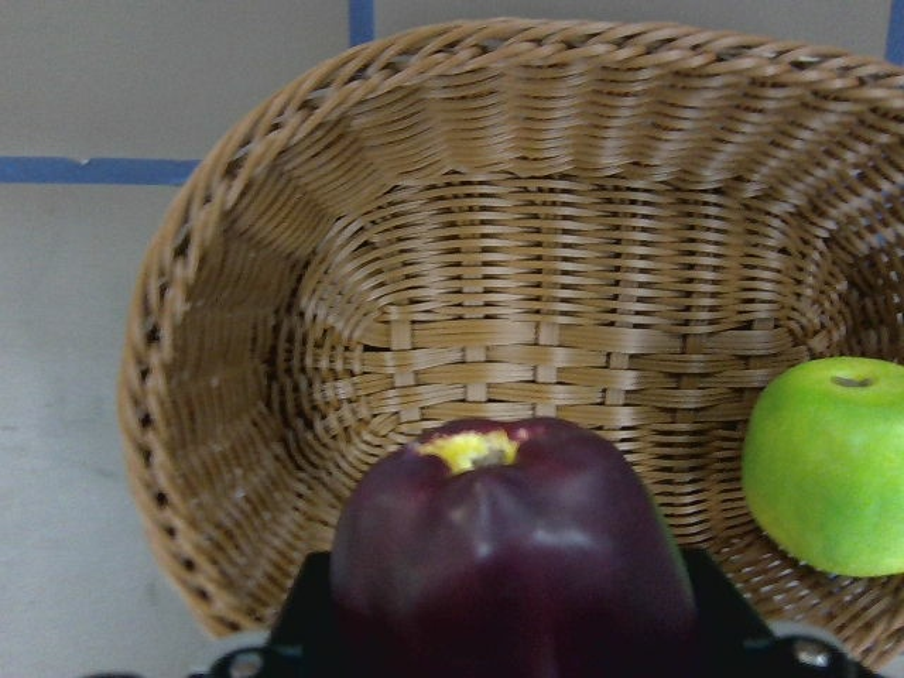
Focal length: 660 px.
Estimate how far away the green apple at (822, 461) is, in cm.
26.1
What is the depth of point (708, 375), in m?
0.30
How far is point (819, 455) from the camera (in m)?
0.24
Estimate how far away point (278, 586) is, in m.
0.24
